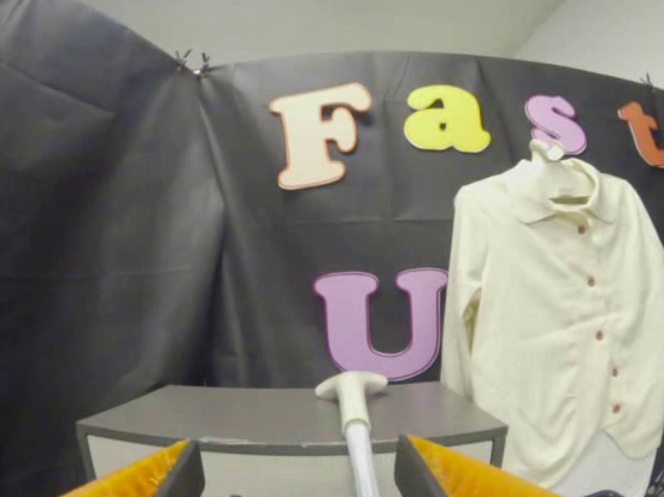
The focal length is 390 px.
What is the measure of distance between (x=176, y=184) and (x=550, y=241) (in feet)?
2.514

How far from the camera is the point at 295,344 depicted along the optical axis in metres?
0.905

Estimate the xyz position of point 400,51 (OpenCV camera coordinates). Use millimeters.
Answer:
(219, -703, 1067)

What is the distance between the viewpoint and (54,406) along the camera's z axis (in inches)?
18.48

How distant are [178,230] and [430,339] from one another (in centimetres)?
62.7

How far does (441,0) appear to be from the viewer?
77.94 inches

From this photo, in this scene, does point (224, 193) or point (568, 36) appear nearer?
point (224, 193)

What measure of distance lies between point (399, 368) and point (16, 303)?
0.795 metres

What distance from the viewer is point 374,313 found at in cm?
89.9

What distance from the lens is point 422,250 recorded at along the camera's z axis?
917mm

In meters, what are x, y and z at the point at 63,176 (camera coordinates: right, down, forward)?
(-0.462, -0.157, 0.564)

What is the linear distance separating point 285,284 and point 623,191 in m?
0.792

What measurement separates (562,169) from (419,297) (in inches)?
17.87

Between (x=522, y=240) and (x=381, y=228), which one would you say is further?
(x=381, y=228)

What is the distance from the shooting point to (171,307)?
2.360 ft

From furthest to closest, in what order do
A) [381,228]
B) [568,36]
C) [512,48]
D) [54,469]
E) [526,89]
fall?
1. [512,48]
2. [568,36]
3. [526,89]
4. [381,228]
5. [54,469]

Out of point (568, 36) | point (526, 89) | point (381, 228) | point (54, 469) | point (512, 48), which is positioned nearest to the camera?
point (54, 469)

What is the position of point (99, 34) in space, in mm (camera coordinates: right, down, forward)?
(-481, -548, 618)

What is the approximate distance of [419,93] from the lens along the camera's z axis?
3.334ft

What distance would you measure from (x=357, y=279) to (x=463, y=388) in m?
0.426

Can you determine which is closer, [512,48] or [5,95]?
[5,95]

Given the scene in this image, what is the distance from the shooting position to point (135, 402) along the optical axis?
0.510 m

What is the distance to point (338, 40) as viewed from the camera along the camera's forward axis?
222.7 cm
